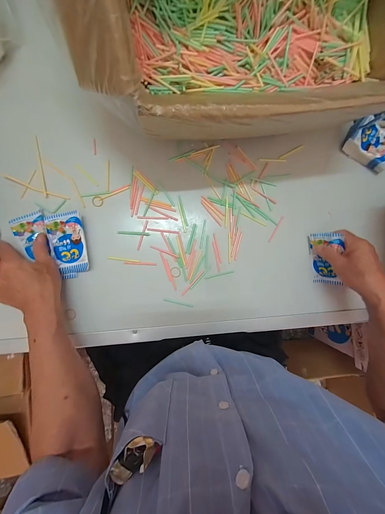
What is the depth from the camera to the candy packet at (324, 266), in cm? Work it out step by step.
Edges: (326, 232), (326, 284)
Physical size parallel to the image plane ≈ 10.3 cm
Apparent size = 284 - 232 = 52 px
Focal length ≈ 220 px
Depth = focal length · physical size / apparent size = 220 · 10.3 / 52 = 43.6 cm
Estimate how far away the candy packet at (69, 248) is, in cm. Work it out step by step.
Edges: (61, 212), (73, 276)
Physical size parallel to the image plane ≈ 11.9 cm
Apparent size = √((73 - 61)² + (276 - 212)²) = 65 px
Depth = focal length · physical size / apparent size = 220 · 11.9 / 65 = 40.3 cm
